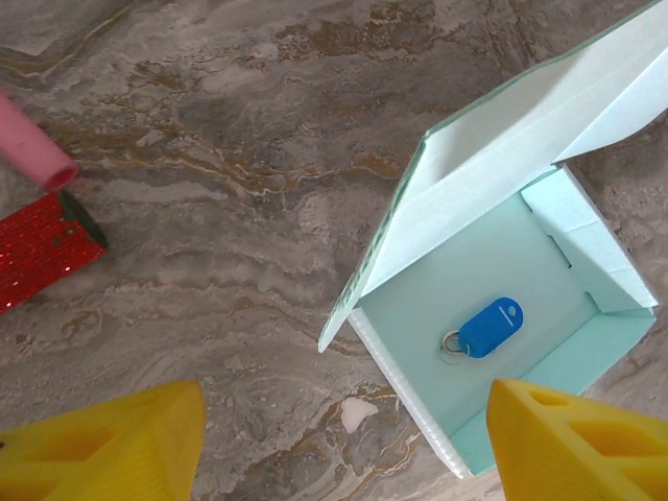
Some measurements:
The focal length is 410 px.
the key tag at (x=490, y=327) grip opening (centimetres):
2.3
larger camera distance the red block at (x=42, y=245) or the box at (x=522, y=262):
box
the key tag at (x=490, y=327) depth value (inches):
9.8
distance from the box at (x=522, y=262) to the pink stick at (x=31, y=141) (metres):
0.296
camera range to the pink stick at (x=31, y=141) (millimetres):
214
